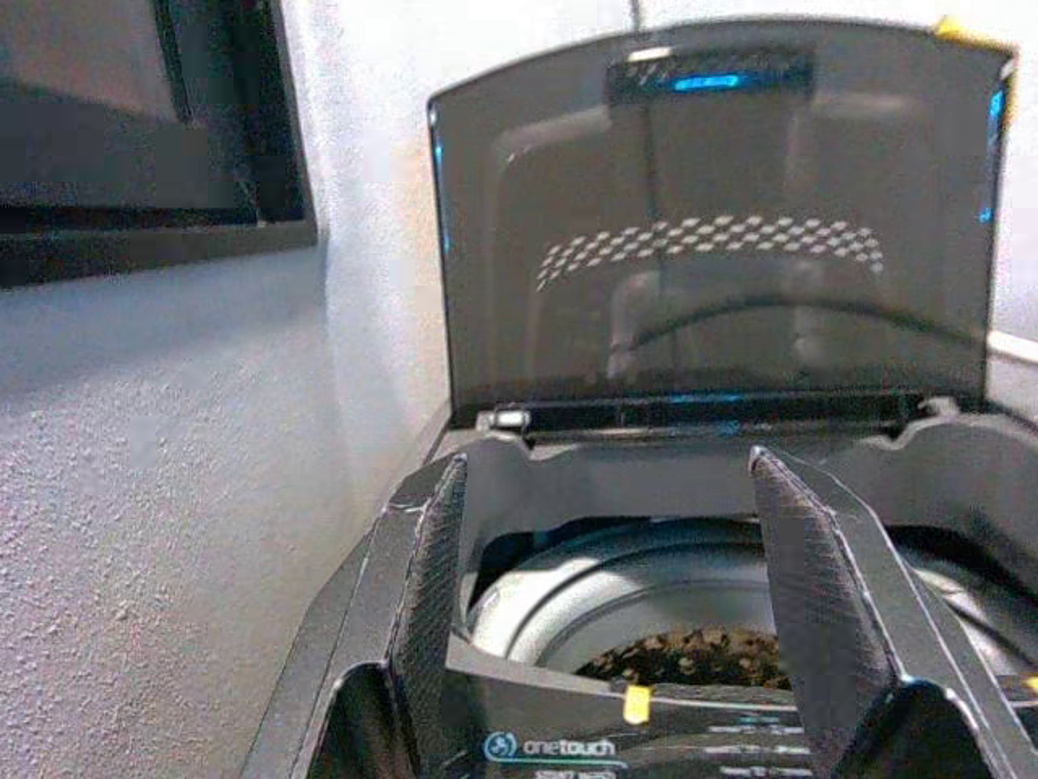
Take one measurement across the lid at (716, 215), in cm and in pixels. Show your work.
Physical span ≈ 42.3 cm
Edges: (440, 225), (995, 206)
Apparent span = √((995 - 440)² + (225 - 206)²) = 555 px
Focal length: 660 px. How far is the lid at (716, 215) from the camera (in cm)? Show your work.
Distance from the camera = focal length × physical span / apparent span = 660 × 42.3 / 555 = 50.3 cm
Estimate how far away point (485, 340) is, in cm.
55.1
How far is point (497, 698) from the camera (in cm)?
27.0
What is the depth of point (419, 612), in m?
0.078
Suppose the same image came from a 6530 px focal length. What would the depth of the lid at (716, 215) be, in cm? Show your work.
Distance from the camera = focal length × physical span / apparent span = 6530 × 42.3 / 555 = 497.7 cm
